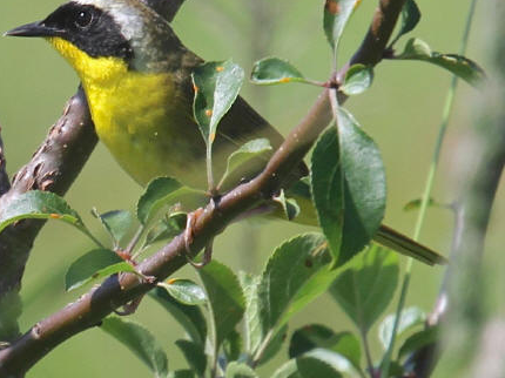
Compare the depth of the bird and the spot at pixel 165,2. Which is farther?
The bird
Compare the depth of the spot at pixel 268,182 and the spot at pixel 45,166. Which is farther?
The spot at pixel 45,166
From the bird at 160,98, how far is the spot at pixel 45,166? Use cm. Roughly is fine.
9 cm
